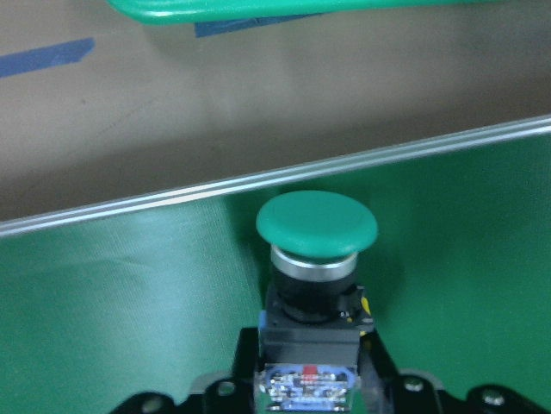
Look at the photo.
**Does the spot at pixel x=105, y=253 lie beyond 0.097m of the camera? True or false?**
true

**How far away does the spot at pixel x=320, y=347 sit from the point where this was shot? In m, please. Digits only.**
0.138

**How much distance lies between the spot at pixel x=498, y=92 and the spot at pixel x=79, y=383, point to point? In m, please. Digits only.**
0.249

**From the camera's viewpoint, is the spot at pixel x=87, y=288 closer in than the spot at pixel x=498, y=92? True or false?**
true

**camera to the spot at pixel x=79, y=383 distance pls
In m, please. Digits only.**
0.181

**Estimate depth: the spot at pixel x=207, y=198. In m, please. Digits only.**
0.154

